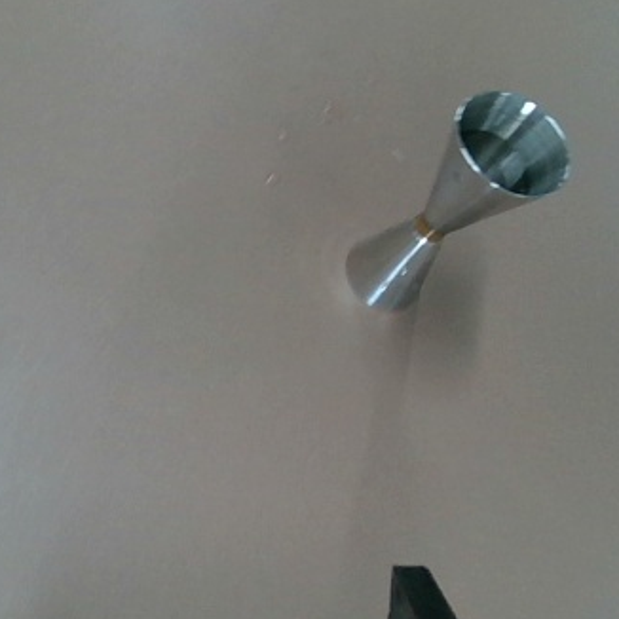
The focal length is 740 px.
Q1. which way to nudge the arm for the metal jigger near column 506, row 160, left or right
A1. Right.

Q2. Depth estimate for the metal jigger, please. (in centimetres)
A2. 29.6 cm.

Q3. Up or down, going by the wrist camera, to point the end effector at the metal jigger?
A3. Up.

